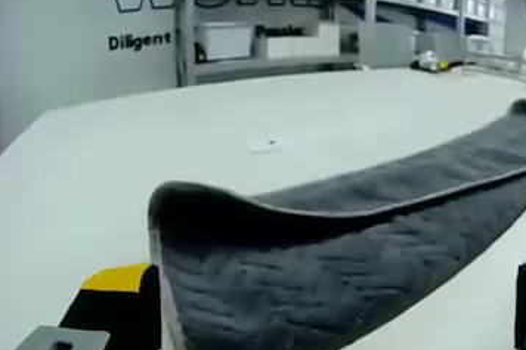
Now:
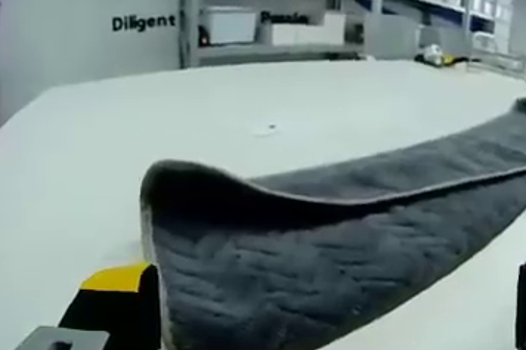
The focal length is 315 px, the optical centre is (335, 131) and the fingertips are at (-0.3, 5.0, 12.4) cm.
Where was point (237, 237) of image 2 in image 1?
[242, 253]
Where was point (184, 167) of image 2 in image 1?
[190, 188]
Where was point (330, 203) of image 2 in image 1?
[331, 216]
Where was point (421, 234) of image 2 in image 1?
[421, 242]
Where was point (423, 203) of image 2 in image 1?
[423, 211]
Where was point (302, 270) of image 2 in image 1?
[305, 283]
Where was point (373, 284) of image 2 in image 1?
[375, 293]
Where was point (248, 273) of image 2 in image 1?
[254, 289]
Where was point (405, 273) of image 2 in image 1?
[406, 282]
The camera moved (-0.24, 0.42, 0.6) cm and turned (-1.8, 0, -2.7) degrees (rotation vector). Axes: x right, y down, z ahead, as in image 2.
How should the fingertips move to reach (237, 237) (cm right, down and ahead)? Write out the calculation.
Same point in image 1: (242, 253)
Lens distortion: too large to triangulate
Depth ~ 18.0 cm
Right of the camera ~ -6.1 cm
Down from the camera ~ 6.5 cm
Offset = (right, down, depth) - fingertips = (-6.1, 6.5, 18.0) - (-0.3, 5.0, 12.4) = (-5.8, 1.5, 5.6) cm
If I closed now, would that point be between the fingertips? no
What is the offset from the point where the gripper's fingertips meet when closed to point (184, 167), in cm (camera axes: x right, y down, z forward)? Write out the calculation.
Same point in image 1: (190, 188)
Lens distortion: too large to triangulate
Depth ~ 17.8 cm
Right of the camera ~ -9.4 cm
Down from the camera ~ 2.2 cm
Offset = (right, down, depth) - fingertips = (-9.4, 2.2, 17.8) - (-0.3, 5.0, 12.4) = (-9.1, -2.8, 5.4) cm
If I closed now, would that point be between the fingertips? no
